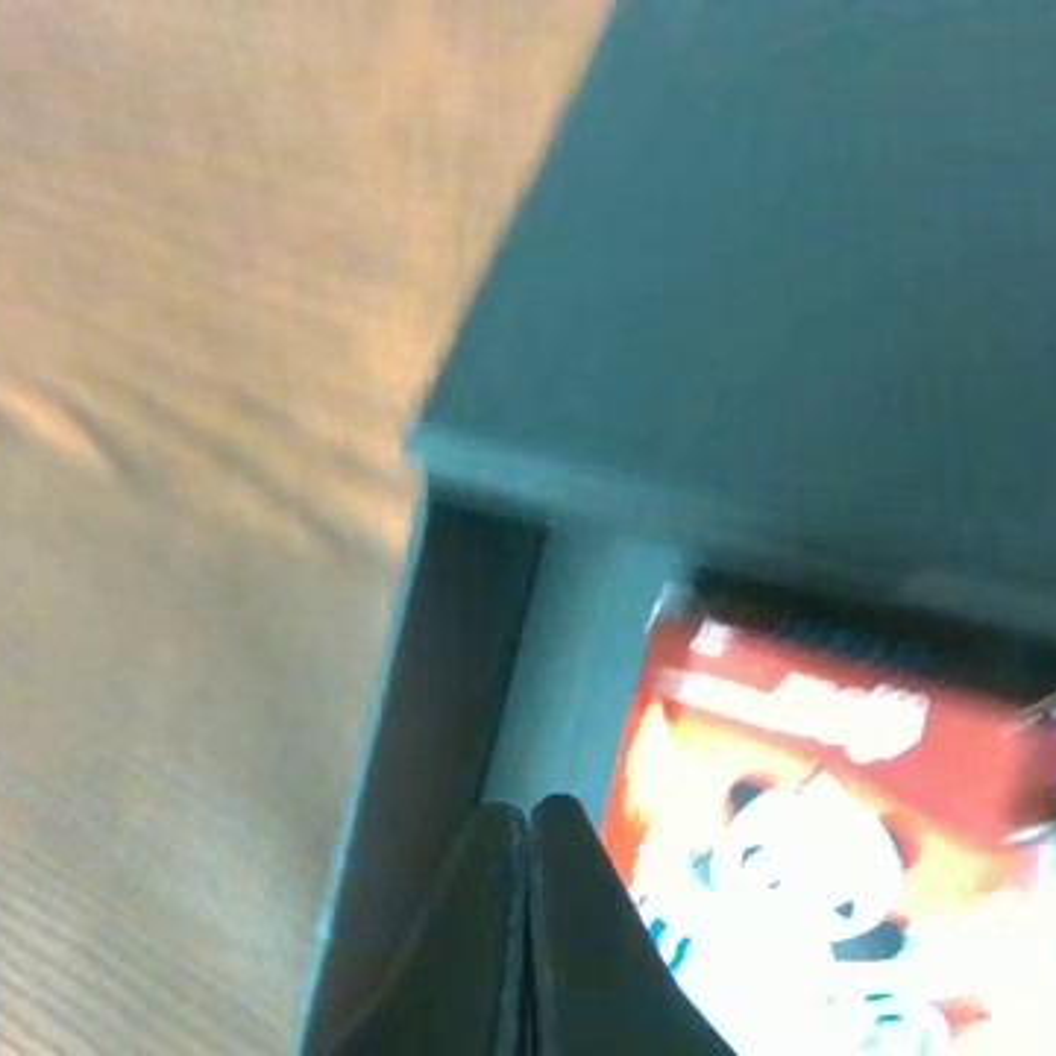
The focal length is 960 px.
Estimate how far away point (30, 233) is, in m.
0.291
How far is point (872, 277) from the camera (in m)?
0.156
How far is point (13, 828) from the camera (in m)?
0.281
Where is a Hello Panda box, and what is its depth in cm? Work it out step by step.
Position in the image: (831, 781)
Endpoints: (607, 803), (995, 907)
Size in pixels = √((995 − 607)² + (907 − 803)²) = 402 px
Real size ≈ 7.0 cm
Distance from the camera = focal length × real size ÷ size in pixels = 960 × 7.0 ÷ 402 = 16.7 cm
